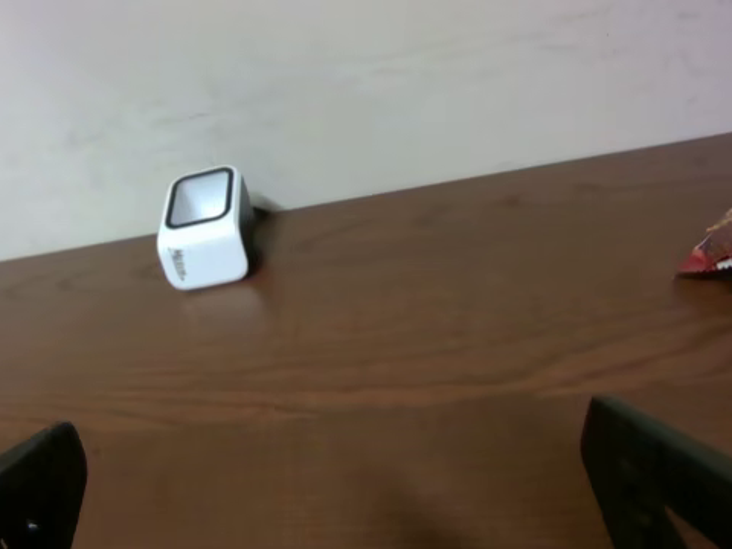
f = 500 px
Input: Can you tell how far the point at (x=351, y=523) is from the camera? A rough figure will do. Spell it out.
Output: Ten inches
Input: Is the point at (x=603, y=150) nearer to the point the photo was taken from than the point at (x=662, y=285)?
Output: Nope
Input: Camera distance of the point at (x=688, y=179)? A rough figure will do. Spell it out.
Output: Nineteen inches
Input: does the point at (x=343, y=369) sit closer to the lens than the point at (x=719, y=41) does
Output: Yep
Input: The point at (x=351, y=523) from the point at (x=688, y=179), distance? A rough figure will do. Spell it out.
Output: Seventeen inches
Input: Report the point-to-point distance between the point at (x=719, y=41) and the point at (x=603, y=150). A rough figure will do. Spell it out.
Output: Five inches
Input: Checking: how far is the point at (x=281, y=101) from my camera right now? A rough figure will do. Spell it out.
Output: Twenty-one inches
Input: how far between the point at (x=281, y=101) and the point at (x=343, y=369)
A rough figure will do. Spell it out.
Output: Thirteen inches
